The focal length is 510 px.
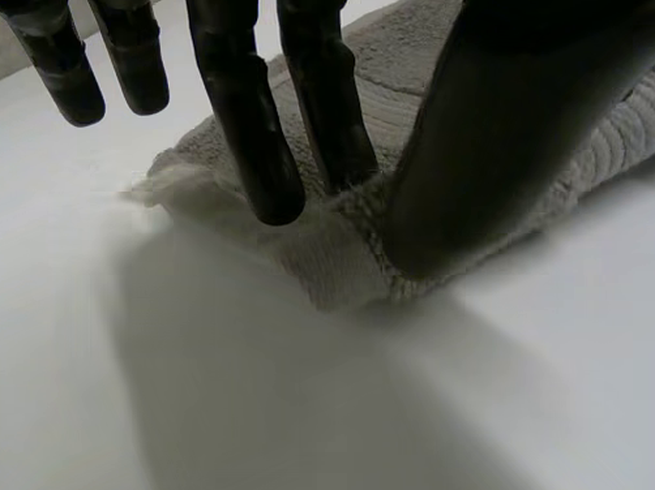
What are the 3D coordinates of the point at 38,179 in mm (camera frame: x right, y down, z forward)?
(-163, -37, 280)

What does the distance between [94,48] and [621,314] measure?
536 mm

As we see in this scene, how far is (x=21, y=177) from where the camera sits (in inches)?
11.29

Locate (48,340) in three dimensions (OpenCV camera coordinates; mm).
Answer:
(-102, 35, 180)

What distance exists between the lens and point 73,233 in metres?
0.227

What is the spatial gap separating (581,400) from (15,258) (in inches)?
9.01

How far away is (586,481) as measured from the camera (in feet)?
0.393

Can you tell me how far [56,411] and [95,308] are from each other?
41mm

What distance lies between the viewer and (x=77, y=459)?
0.479ft

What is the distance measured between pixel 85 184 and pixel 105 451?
0.157 meters

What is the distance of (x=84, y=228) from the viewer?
0.227 m

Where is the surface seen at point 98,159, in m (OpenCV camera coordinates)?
(-0.126, -0.047, 0.276)

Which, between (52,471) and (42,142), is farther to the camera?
(42,142)

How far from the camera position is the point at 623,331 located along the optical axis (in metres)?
0.141

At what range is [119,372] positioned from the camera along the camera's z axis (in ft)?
0.538

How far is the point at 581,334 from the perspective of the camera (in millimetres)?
144

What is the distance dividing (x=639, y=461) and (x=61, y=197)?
0.846 ft

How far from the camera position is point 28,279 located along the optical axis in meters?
0.210

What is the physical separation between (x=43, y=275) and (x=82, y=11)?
1.573ft

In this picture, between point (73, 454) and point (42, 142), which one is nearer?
point (73, 454)
